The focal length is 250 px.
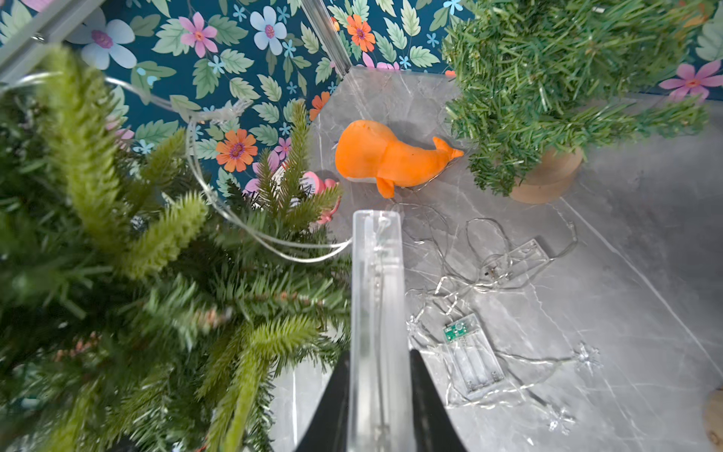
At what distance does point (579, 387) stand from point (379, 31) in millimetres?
685

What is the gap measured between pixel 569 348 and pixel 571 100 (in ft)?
0.85

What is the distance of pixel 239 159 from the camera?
648 mm

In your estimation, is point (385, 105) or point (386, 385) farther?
point (385, 105)

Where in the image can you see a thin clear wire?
(218,203)

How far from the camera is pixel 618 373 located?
27.4 cm

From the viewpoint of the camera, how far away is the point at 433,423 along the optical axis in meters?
0.06

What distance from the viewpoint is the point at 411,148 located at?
442 millimetres

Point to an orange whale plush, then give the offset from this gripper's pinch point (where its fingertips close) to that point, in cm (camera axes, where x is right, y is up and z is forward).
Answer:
[383,156], offset (1.8, 15.3, 34.1)

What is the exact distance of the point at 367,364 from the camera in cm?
7.6

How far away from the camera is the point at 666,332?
0.897 ft

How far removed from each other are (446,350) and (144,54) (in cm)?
69.4

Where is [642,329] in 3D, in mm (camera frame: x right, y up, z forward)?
(300, -114, 281)

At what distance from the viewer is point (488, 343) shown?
0.33 metres

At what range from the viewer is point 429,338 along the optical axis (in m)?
0.36

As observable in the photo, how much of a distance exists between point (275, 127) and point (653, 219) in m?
0.76

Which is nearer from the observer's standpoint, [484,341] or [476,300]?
[484,341]

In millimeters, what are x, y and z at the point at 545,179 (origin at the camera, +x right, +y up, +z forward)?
(231, 51, 341)
